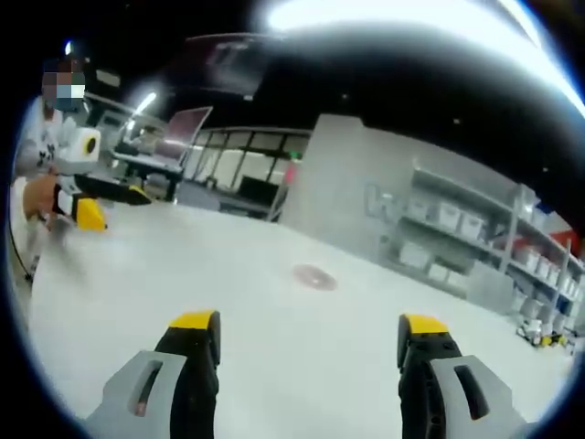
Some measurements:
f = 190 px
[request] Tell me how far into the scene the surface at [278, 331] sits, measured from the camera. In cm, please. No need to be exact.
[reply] 20 cm.
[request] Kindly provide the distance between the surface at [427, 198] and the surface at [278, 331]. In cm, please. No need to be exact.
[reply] 273 cm.
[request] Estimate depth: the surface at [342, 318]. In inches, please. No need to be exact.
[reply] 11 in.
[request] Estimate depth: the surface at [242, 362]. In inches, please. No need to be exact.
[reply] 5 in.
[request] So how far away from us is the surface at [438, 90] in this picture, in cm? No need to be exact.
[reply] 146 cm.
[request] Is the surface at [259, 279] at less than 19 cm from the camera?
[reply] No.
